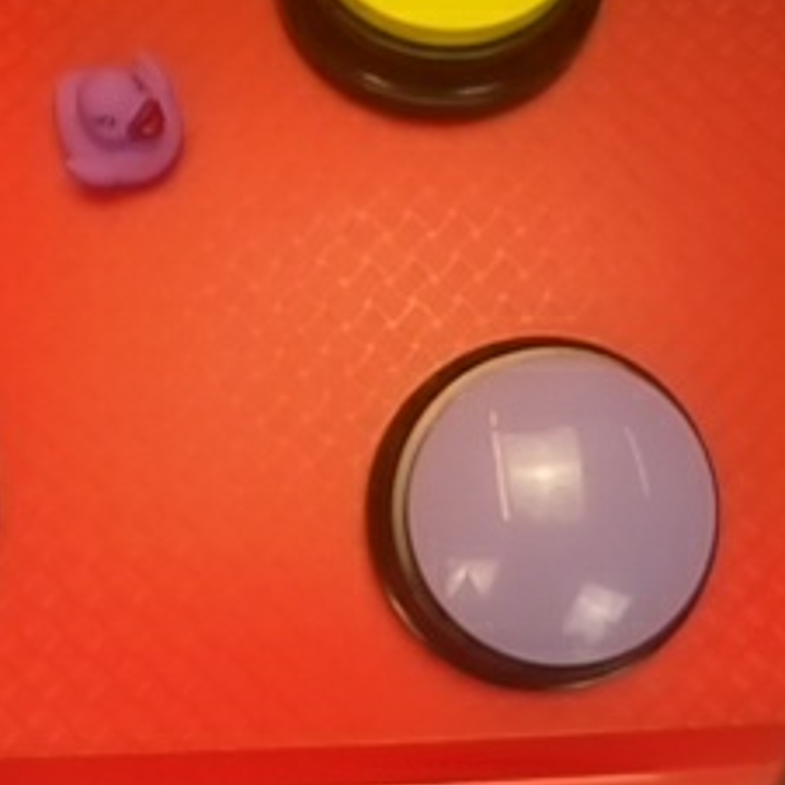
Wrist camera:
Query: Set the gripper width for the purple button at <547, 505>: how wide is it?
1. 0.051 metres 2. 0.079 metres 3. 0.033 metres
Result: 2. 0.079 metres
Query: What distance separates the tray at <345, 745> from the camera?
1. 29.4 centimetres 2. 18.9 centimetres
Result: 1. 29.4 centimetres
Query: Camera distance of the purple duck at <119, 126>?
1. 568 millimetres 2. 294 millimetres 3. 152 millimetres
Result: 2. 294 millimetres
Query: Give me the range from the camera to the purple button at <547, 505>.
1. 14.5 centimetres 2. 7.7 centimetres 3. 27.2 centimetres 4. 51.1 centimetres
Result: 3. 27.2 centimetres
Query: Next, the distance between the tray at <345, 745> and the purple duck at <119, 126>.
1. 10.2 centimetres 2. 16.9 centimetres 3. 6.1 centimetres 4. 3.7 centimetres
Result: 2. 16.9 centimetres
